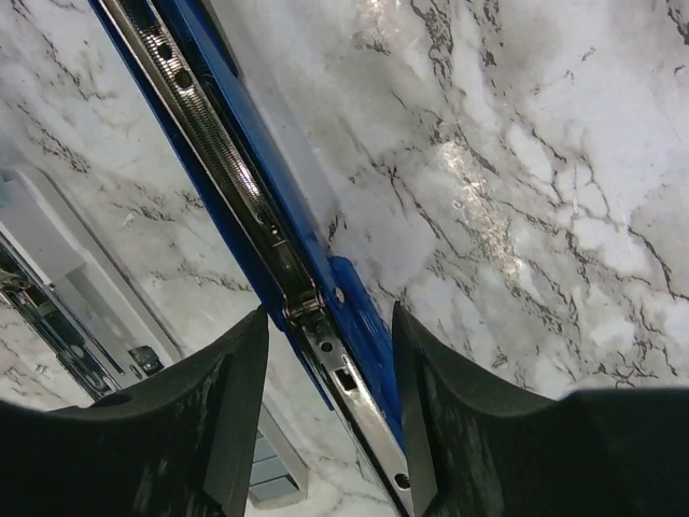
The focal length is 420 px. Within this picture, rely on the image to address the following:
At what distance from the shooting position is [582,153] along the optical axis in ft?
0.475

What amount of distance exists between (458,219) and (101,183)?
0.446 feet

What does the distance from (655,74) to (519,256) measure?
72mm

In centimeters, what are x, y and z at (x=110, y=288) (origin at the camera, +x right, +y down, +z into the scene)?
(-9.5, 1.1, 16.9)

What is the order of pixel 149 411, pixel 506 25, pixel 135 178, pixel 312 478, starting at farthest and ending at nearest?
pixel 312 478, pixel 135 178, pixel 506 25, pixel 149 411

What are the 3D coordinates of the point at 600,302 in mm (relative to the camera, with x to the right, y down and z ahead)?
(100, 16, 166)

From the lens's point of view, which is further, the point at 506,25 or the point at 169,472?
the point at 506,25

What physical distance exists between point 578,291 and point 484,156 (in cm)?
6.7

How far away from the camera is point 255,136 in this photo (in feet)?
0.425

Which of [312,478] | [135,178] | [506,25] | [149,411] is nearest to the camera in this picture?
[149,411]

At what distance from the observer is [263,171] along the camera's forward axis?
0.419 ft

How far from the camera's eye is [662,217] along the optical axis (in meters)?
0.152

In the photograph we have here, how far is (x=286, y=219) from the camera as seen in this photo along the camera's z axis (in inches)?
5.28

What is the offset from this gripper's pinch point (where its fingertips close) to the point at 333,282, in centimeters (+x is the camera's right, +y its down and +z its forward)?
(0.1, -1.2, 0.1)

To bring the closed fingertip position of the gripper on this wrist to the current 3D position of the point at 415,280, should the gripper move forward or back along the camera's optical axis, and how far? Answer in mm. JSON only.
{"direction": "forward", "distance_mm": 19}

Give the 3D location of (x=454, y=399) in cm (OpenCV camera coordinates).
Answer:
(1.8, 2.3, 7.0)

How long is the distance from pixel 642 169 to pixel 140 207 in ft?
0.604

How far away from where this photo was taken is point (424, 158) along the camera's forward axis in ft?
0.489

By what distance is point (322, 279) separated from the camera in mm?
143

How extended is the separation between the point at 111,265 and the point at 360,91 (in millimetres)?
120

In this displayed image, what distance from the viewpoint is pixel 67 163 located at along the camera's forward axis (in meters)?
0.158

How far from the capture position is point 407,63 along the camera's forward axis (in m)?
0.137

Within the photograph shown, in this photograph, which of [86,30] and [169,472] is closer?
[169,472]

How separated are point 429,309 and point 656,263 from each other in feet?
0.286

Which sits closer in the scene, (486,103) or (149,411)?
(149,411)

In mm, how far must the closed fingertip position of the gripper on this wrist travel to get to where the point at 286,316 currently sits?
15

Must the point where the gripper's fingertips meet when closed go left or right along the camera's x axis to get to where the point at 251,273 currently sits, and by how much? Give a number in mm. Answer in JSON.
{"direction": "left", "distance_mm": 26}
